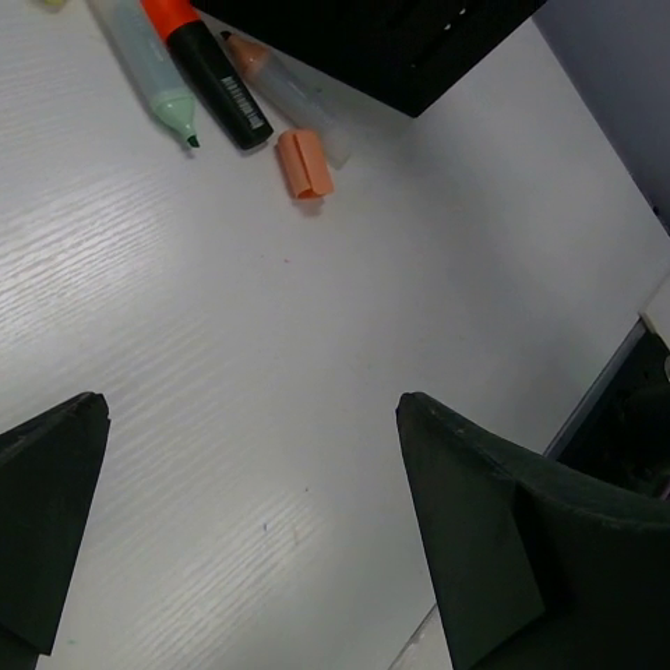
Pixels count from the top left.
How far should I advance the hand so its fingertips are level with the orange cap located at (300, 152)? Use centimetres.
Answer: approx. 20.0 cm
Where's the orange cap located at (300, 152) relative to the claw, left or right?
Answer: right
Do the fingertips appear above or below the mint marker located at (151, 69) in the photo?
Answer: below
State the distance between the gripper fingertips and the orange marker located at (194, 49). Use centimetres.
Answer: approx. 23.6 cm
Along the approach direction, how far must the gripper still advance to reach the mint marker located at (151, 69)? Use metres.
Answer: approx. 0.210 m
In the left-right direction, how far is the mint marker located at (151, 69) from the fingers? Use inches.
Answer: left: 2.2 in
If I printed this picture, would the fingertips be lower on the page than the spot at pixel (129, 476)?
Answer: no
